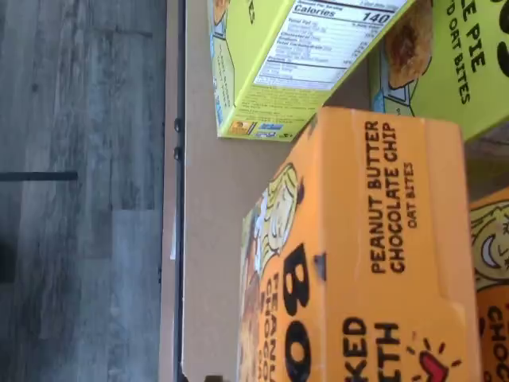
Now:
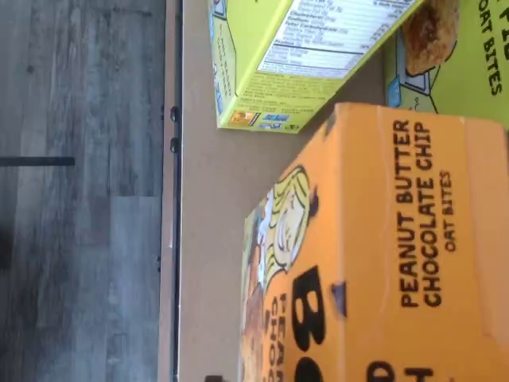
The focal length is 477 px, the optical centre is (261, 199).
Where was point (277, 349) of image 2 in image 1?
[271, 322]
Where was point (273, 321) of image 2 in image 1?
[268, 299]
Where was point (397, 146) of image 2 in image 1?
[368, 142]
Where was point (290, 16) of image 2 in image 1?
[281, 36]
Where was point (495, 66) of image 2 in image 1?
[464, 78]
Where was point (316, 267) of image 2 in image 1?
[302, 244]
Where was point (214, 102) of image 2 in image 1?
[214, 113]
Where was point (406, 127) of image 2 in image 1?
[375, 127]
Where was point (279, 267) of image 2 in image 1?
[273, 253]
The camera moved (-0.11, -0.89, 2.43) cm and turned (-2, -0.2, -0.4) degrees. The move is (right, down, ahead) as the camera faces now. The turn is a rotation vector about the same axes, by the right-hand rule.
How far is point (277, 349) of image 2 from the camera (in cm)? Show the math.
In image 1: (271, 322)
Lens distortion: small
Without the rotation = (271, 322) rotated by (2, 0.2, 0.4) degrees = (272, 304)
Shift in y = 304 - 349 = -45 px
Pixels from centre = 304 - 199 = 105 px
Depth = (focal length · move down - pixels from centre · move ahead) / shift = (477 · (-0.89) - 105 · 2.43) / (-45) = (-424.53 - 255.15) / (-45) = -679.68 / (-45) = 15.1 cm
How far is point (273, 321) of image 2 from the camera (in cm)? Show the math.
In image 1: (268, 299)
Lens distortion: small
Without the rotation = (268, 299) rotated by (2, 0.2, 0.4) degrees = (269, 282)
Shift in y = 282 - 321 = -39 px
Pixels from centre = 282 - 199 = 83 px
Depth = (focal length · move down - pixels from centre · move ahead) / shift = (477 · (-0.89) - 83 · 2.43) / (-39) = (-424.53 - 201.69) / (-39) = -626.22 / (-39) = 16.1 cm
